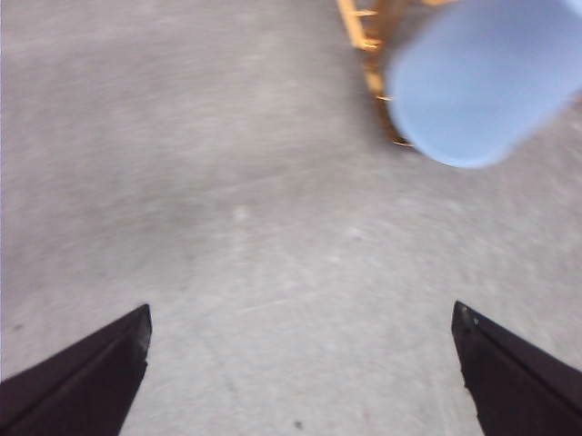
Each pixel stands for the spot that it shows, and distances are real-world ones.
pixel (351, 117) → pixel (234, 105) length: 82 millimeters
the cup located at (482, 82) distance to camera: 194 millimeters
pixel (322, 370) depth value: 270 millimeters
